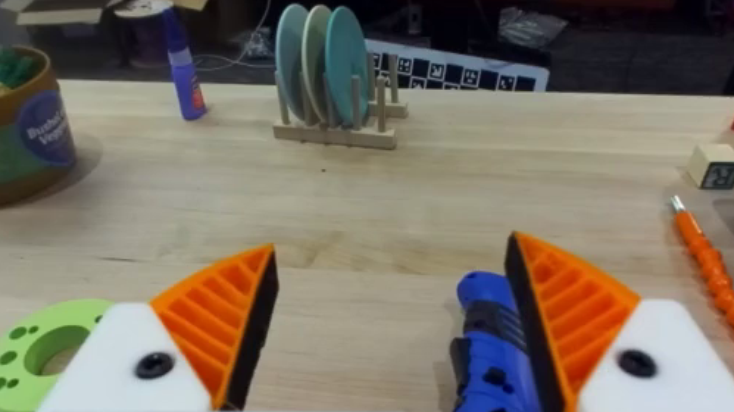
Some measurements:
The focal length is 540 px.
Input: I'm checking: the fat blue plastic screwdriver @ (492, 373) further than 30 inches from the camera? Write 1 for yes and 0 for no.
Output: 0
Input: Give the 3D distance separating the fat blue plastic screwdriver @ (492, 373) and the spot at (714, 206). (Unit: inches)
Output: Estimated: 12.2 inches.
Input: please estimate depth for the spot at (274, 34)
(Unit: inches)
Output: Somewhere near 131.5 inches.
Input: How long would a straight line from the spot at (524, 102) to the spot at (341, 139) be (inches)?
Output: Approximately 8.9 inches.
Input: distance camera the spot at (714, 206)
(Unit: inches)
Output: The spot at (714, 206) sits about 18.3 inches away.
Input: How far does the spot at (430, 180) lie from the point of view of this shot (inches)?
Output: It's 19.8 inches away.
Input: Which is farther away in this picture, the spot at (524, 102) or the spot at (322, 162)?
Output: The spot at (524, 102) is farther.
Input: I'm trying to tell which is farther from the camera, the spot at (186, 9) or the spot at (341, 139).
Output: The spot at (186, 9), by depth.
